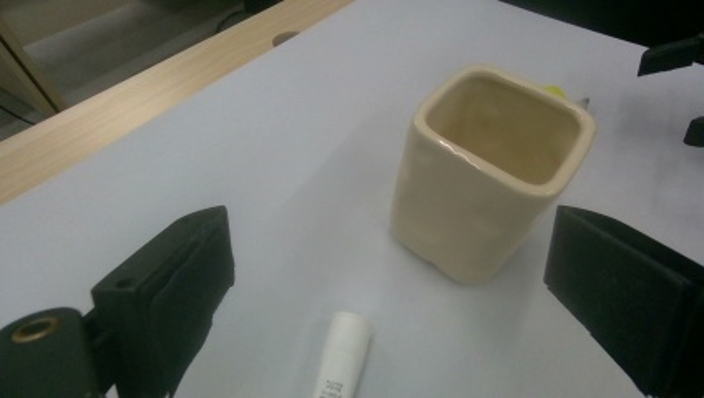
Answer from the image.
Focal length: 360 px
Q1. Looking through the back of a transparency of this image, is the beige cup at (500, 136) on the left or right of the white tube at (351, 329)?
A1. left

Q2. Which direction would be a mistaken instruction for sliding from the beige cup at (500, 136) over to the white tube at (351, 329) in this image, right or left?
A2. right

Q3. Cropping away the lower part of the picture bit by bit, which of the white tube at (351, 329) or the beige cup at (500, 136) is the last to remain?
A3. the beige cup

